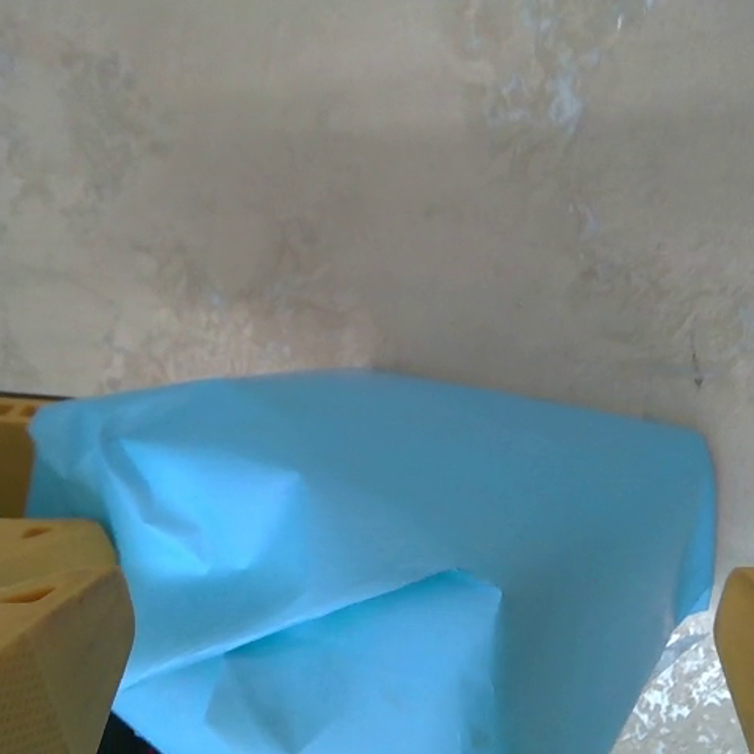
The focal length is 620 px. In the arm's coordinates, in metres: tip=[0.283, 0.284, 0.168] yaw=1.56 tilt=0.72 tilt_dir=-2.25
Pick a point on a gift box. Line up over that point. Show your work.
Gift box: pixel (407, 511)
Going straight down, the gripper lands at: (456, 577)
Error right in the image ≈ -0.017 m
Error up in the image ≈ 0.006 m
Image right, in the arm's axes = (cos(yaw), sin(yaw)) = (cos(1.56), sin(1.56)) = (0.011, 1.000)
Image up, in the arm's axes = (-sin(yaw), cos(yaw)) = (-1.000, 0.011)
Move = error right × image right + error up × image up = -0.017 × (0.011, 1.000) + 0.006 × (-1.000, 0.011) = (-0.006, -0.017) m
Goal = tip + move = (0.283, 0.284) + (-0.006, -0.017) = (0.277, 0.267) m
Length of the move = √((-0.006)² + (-0.017)²) = 0.018 m
Lined up before the move (within 0.02 m)? 0.018 < 0.02, so yes
